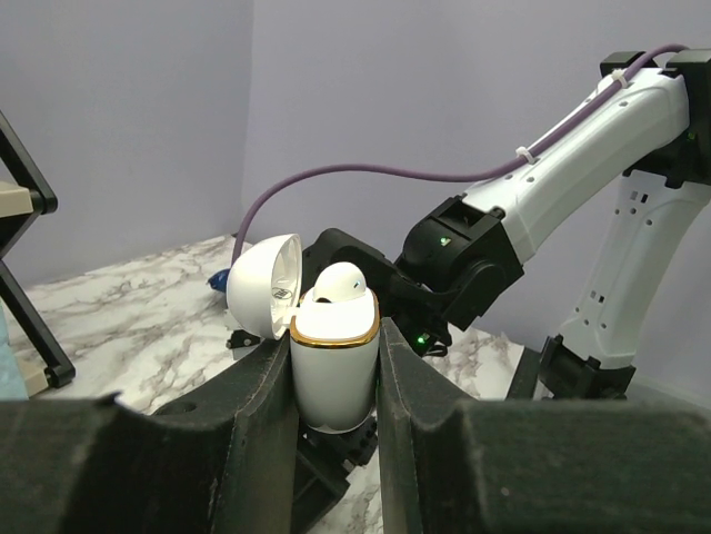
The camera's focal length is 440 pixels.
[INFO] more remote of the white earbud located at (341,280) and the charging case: the white earbud
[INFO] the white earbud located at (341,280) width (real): 1.5 cm
